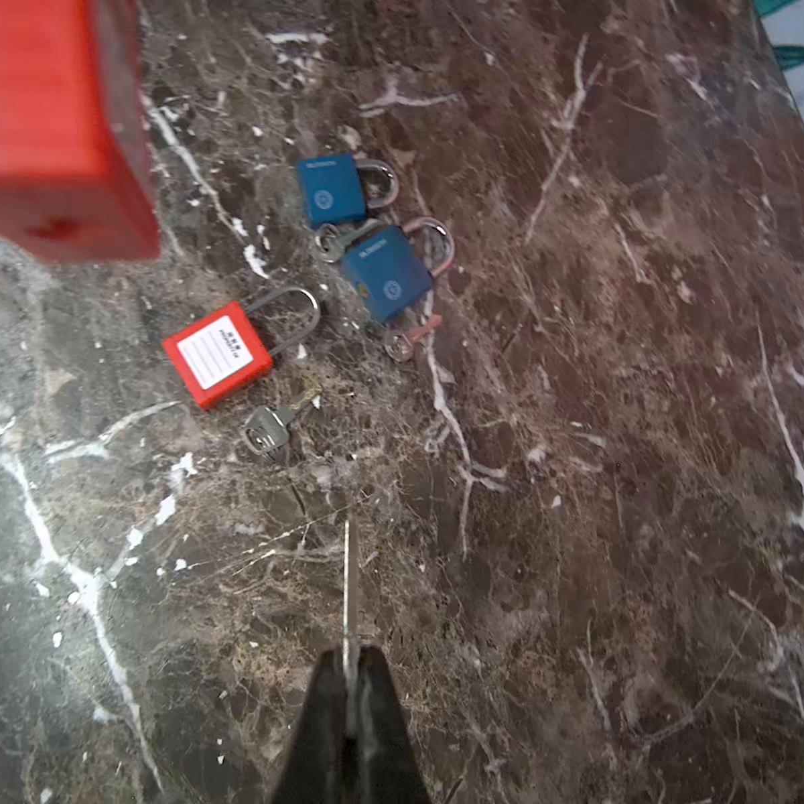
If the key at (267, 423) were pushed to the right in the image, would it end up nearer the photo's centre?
yes
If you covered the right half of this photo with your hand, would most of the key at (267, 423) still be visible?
yes
